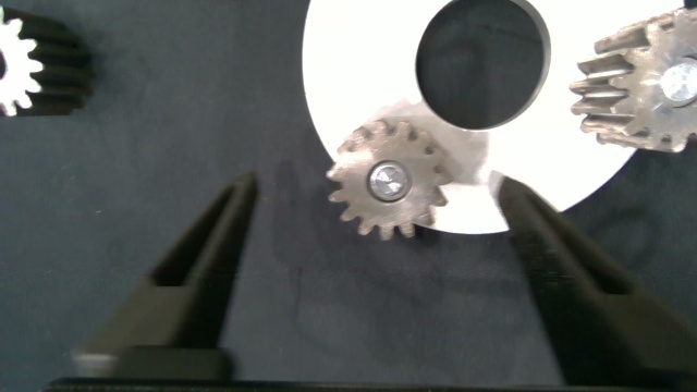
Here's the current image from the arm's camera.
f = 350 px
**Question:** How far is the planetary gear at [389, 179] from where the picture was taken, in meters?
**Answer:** Roughly 0.117 meters.

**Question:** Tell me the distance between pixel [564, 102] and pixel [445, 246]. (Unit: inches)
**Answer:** Best guess: 3.0 inches.

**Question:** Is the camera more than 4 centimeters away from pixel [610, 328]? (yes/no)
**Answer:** Yes

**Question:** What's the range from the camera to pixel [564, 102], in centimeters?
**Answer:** About 13.3 centimeters from the camera.

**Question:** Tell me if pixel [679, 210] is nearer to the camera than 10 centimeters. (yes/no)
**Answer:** No

